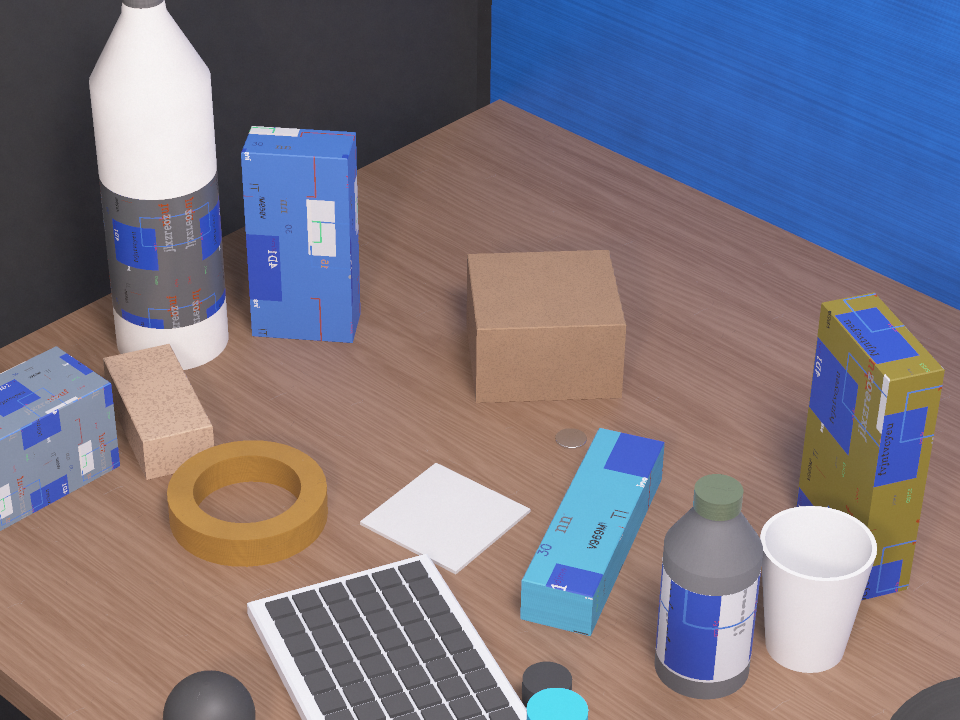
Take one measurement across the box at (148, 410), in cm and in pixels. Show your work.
Real size ≈ 5.8 cm
Edges: (121, 423), (193, 390)
Size in pixels = √((193 − 121)² + (423 − 390)²) = 79 px
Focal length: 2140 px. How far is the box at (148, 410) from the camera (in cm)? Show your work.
Depth = focal length × real size / size in pixels = 2140 × 5.8 / 79 = 157.1 cm
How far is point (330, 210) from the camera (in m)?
1.624
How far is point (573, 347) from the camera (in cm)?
160.7
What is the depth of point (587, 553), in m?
1.434
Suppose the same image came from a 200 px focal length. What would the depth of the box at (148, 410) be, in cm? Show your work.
Depth = focal length × real size / size in pixels = 200 × 5.8 / 79 = 14.7 cm
